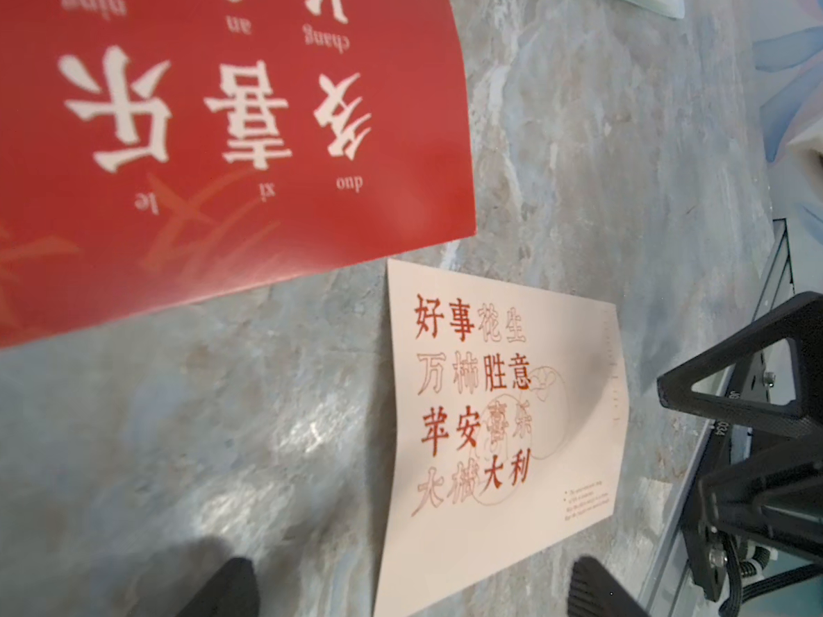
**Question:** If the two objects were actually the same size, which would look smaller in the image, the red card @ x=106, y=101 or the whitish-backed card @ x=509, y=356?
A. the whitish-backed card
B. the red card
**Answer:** A

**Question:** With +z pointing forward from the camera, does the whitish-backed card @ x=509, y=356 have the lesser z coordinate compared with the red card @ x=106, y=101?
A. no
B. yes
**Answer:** A

